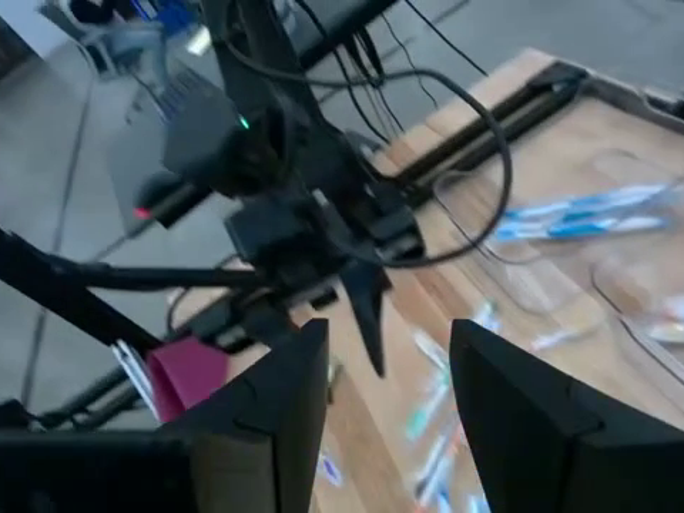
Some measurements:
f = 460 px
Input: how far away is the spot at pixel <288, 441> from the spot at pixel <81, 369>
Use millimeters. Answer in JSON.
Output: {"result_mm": 2519}
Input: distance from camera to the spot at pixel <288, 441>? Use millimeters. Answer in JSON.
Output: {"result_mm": 67}
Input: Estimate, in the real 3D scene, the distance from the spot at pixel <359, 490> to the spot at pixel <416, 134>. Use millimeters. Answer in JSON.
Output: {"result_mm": 540}
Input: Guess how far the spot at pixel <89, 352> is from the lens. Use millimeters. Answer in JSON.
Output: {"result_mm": 2261}
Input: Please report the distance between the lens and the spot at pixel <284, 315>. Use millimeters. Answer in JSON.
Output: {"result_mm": 345}
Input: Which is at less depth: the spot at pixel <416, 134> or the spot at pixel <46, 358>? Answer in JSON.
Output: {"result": "spot at pixel <416, 134>"}
